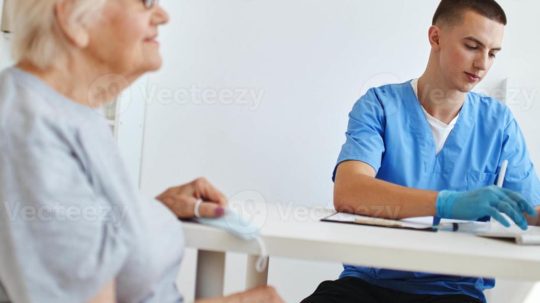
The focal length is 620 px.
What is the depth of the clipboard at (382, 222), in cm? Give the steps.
Edge pixels: (321, 218), (438, 225)
Real size across the view ~ 24.9 cm
Size in the image = sqrt((438 - 321)**2 + (225 - 218)**2) = 117 px
Distance from the camera = focal length * real size / size in the image = 620 * 24.9 / 117 = 131.9 cm
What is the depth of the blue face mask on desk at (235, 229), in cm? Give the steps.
Edge pixels: (199, 217), (264, 270)
Real size across the view ~ 15.0 cm
Size in the image = sqrt((264 - 199)**2 + (270 - 217)**2) = 84 px
Distance from the camera = focal length * real size / size in the image = 620 * 15.0 / 84 = 110.7 cm
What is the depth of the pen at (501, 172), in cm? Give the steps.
Edge pixels: (505, 159), (499, 187)
Real size across the view ~ 7.1 cm
Size in the image = sqrt((505 - 499)**2 + (187 - 159)**2) = 29 px
Distance from the camera = focal length * real size / size in the image = 620 * 7.1 / 29 = 151.8 cm
